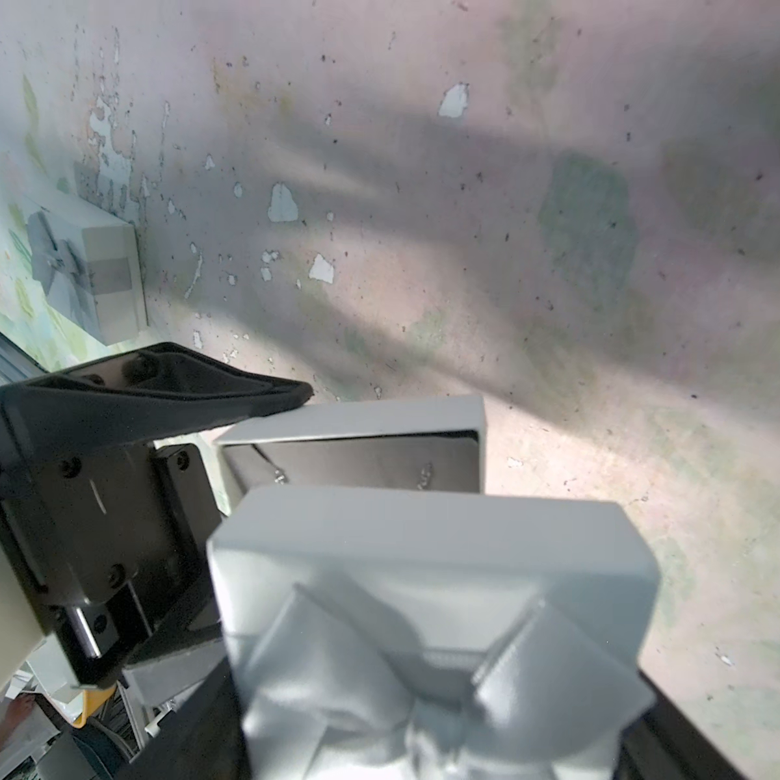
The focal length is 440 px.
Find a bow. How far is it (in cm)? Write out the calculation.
Position in the image: (550, 705)
Edges: (242, 677), (651, 702)
Size in the image = √((651 − 242)² + (702 − 677)²) = 410 px
Real size ≈ 6.3 cm
Distance = focal length × real size / size in the image = 440 × 6.3 / 410 = 6.8 cm
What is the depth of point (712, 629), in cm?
18.1
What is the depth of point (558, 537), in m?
0.067
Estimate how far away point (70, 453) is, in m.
0.128
